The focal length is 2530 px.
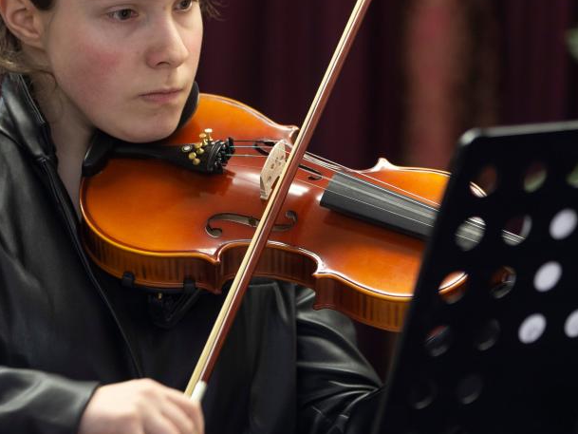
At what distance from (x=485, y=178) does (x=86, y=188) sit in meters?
1.77

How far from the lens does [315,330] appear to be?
2782 millimetres

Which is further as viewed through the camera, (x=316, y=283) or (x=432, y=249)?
(x=316, y=283)

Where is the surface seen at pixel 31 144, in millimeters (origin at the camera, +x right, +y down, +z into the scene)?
(-260, -73, 2563)

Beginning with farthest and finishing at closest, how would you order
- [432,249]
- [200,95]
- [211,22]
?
1. [211,22]
2. [200,95]
3. [432,249]

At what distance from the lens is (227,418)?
2.58 meters

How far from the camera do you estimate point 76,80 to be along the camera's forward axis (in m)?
2.51

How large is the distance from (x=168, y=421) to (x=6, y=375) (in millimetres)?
194

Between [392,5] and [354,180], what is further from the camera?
[392,5]

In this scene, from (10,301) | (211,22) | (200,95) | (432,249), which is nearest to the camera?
(432,249)

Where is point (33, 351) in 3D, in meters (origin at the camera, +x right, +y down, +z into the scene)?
(-0.24, 0.13, 2.42)

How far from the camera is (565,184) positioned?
71.3 inches

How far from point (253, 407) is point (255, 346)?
8 centimetres

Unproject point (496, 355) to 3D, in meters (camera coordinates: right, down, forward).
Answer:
(0.16, 0.10, 1.91)

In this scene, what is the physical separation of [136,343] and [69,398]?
0.53 m

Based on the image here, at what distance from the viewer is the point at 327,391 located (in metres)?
2.68

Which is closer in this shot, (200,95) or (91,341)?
(91,341)

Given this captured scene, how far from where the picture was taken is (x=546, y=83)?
5.47m

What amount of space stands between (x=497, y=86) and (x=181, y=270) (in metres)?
3.10

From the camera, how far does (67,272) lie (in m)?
2.50

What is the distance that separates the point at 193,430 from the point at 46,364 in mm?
527

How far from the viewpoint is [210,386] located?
2.56m

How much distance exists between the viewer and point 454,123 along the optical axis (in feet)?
17.8
